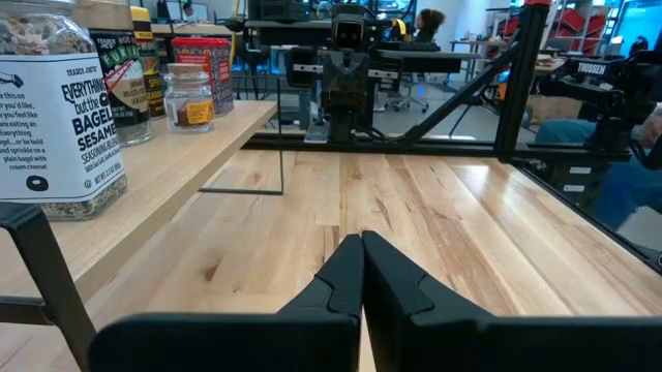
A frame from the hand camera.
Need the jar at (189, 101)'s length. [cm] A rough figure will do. ~6 centimetres
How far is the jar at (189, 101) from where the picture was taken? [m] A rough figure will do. ~0.30 metres
